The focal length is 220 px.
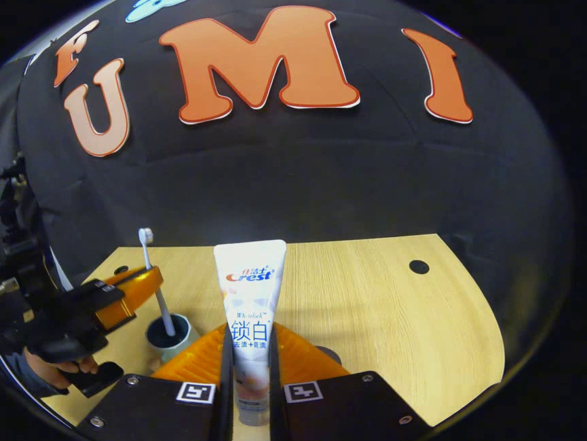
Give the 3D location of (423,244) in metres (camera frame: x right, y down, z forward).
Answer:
(0.347, 0.062, 0.494)

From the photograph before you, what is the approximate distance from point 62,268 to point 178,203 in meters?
0.590

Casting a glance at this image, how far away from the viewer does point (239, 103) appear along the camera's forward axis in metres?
0.331

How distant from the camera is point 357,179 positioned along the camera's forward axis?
1.424ft

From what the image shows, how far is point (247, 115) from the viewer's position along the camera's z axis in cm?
34.7

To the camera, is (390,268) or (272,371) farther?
(390,268)

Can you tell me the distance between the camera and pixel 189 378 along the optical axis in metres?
0.064

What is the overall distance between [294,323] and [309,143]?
0.368 meters

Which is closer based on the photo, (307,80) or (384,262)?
(307,80)

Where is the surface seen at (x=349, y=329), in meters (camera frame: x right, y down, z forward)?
(0.104, 0.204, 0.317)

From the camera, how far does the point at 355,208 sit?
1.575 feet

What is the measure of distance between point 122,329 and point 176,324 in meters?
0.208

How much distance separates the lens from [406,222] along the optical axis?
1.647ft

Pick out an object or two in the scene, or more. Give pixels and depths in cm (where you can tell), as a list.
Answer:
- toothpaste (250,308): 11.9 cm
- cup (169,336)
- wooden counter (387,322): 31.7 cm

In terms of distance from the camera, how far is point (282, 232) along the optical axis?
526 mm

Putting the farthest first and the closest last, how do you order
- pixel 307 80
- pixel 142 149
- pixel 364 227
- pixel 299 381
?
pixel 364 227 > pixel 142 149 > pixel 307 80 > pixel 299 381

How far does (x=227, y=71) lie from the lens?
0.286m

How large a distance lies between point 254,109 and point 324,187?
0.224 metres
